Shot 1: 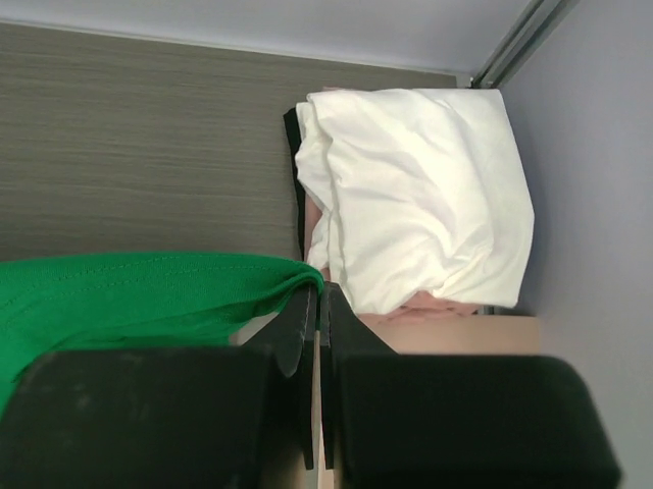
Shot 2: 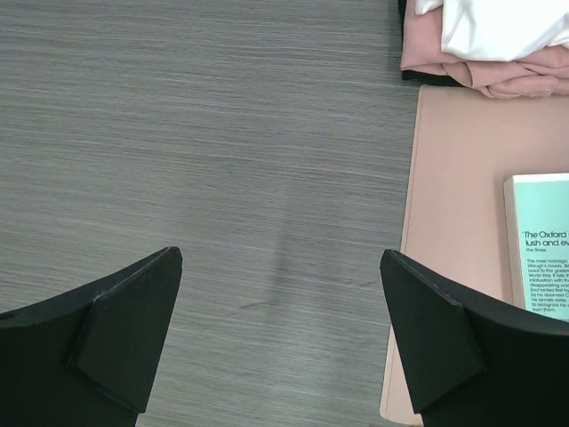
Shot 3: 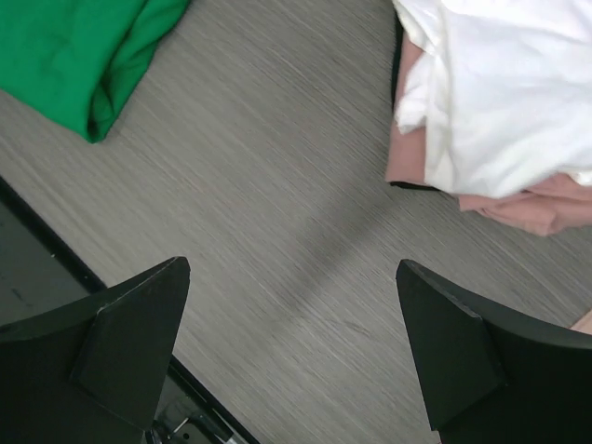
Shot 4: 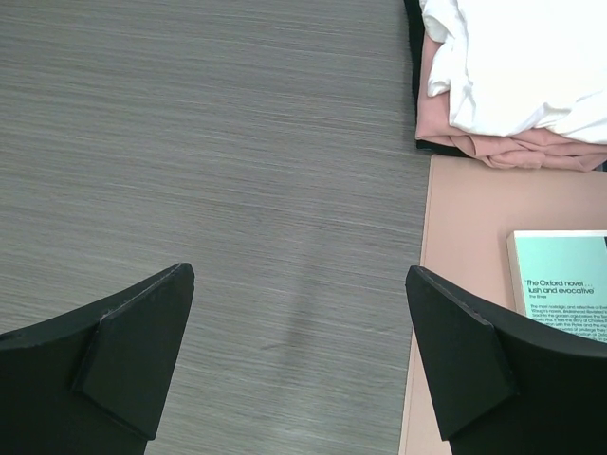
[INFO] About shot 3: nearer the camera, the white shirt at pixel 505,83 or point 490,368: Point 490,368
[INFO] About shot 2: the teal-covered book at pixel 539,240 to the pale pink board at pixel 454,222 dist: 0.063 m
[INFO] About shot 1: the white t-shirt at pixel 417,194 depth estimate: 0.384 m
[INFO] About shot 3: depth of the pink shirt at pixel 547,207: 0.264 m
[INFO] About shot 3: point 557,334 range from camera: 0.073 m
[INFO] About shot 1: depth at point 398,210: 0.376 m
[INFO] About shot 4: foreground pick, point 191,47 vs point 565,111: Point 565,111
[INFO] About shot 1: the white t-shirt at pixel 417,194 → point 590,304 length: 0.191 m
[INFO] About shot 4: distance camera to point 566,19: 0.347 m
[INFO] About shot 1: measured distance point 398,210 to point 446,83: 0.268 m
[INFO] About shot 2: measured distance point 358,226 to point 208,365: 0.188 m
